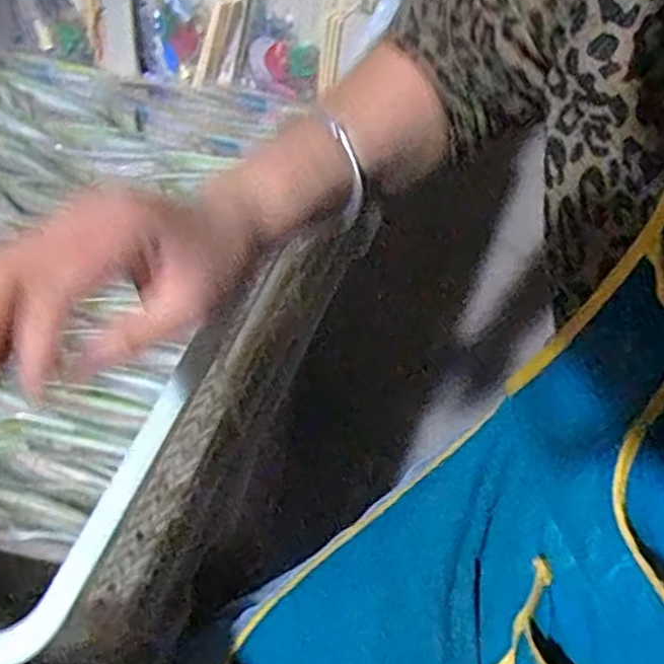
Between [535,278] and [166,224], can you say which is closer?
[166,224]

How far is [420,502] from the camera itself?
0.533 m

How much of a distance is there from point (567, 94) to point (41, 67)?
610 mm

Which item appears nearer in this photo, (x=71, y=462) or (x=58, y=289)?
(x=58, y=289)

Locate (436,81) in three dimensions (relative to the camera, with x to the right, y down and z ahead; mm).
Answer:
(57, -139, 421)

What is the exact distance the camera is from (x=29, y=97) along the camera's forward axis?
0.717 m

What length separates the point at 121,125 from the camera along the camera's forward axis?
0.705m

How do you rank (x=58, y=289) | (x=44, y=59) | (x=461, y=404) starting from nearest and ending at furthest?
(x=58, y=289) → (x=44, y=59) → (x=461, y=404)

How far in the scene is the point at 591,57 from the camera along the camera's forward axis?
10.60 inches

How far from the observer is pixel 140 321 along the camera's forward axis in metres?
0.314

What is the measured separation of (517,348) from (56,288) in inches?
36.54

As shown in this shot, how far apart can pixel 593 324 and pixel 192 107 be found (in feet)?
1.724

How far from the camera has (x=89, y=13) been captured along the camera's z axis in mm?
718

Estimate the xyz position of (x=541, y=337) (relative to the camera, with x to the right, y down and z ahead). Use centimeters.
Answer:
(31.1, 0.8, 114.4)

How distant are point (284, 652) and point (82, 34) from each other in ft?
1.971

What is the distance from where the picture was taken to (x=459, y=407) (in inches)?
44.17

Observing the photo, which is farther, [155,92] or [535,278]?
[535,278]

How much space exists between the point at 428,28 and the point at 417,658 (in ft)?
1.248

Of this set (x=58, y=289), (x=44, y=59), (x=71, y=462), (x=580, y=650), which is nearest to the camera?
(x=58, y=289)

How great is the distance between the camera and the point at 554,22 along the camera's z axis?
32.1cm

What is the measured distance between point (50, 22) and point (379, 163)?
48.8 cm

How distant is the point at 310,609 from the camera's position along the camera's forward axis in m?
0.542

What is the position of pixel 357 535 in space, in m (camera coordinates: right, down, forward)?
(0.018, 0.151, 0.559)
